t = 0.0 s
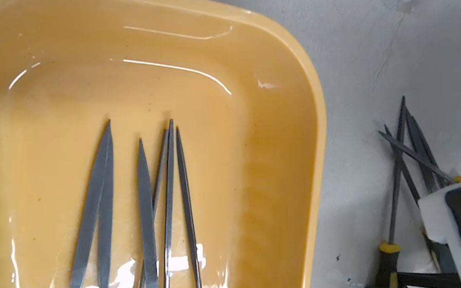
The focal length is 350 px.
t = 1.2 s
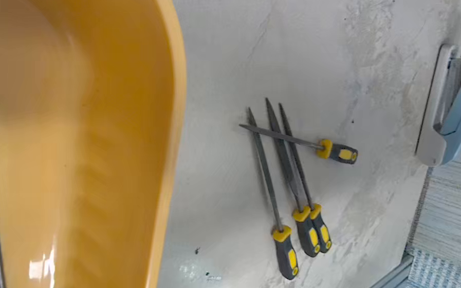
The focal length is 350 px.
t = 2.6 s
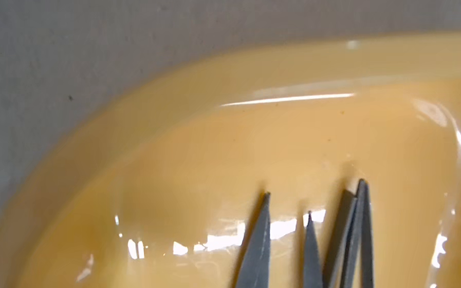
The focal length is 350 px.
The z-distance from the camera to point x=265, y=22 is 4.3 inches.
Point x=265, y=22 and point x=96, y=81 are 2.1 inches apart.
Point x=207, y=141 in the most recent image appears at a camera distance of 4.4 inches.
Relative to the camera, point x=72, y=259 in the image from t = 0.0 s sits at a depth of 7.5 inches.
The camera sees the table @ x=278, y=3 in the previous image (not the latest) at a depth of 10.2 inches.
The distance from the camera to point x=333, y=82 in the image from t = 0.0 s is 10.3 inches.
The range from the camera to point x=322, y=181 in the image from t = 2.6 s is 4.9 inches.
